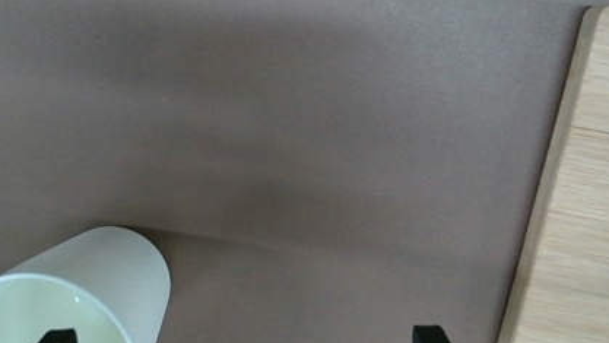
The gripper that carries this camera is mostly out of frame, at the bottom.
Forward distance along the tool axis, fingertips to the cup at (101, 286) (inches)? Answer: 1.7
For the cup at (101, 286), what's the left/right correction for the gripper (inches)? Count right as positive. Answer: -2.2
